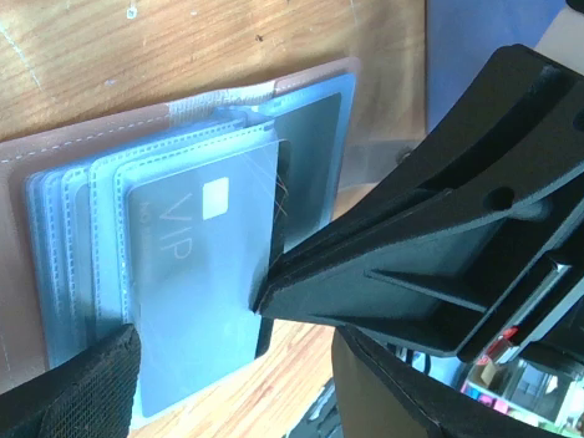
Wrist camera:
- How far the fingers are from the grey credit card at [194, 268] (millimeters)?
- About 21 millimeters straight-line.
